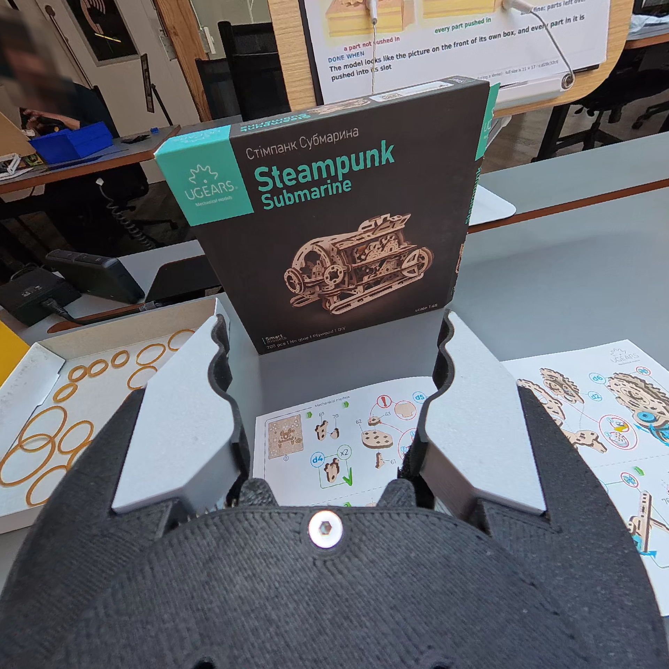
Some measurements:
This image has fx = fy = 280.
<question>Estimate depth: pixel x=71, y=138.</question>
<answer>1308 millimeters.</answer>
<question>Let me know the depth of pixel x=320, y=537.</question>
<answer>52 millimeters.</answer>
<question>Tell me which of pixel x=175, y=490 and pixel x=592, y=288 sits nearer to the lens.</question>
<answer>Pixel x=175, y=490.</answer>
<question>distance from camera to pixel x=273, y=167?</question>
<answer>161 millimeters.</answer>
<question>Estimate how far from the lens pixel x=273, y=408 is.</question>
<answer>228 millimeters.</answer>
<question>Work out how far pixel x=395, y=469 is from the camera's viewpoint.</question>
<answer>174 millimeters.</answer>
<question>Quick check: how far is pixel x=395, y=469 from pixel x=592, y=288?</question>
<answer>264 millimeters.</answer>
